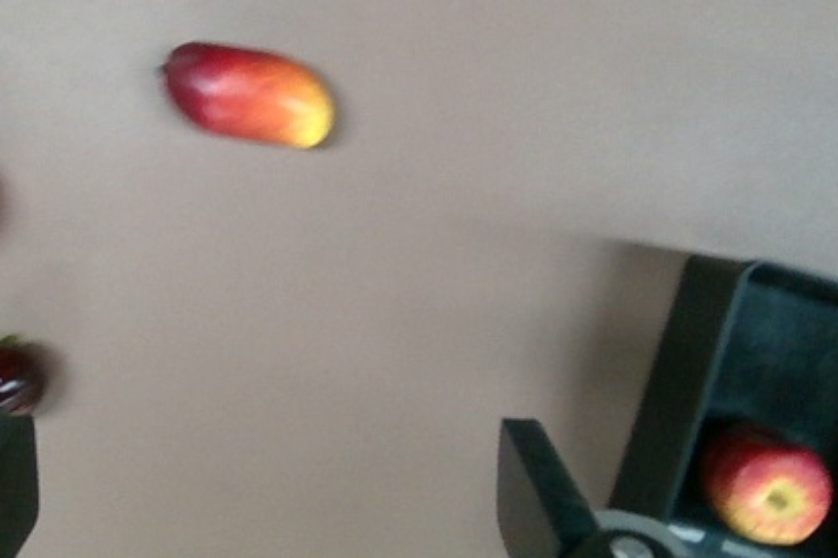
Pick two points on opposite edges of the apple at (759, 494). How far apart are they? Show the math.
Actual size ≈ 6.8 cm
Edges: (742, 534), (784, 441)
Size in the image = sqrt((784 - 742)^2 + (534 - 441)^2) = 102 px
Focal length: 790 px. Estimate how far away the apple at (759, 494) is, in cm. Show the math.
Depth = focal length * actual size / size in the image = 790 * 6.8 / 102 = 52.7 cm
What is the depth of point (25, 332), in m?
0.604
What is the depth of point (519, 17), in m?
0.570
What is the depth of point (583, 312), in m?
0.574
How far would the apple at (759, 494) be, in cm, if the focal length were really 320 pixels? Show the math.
Depth = focal length * actual size / size in the image = 320 * 6.8 / 102 = 21.3 cm
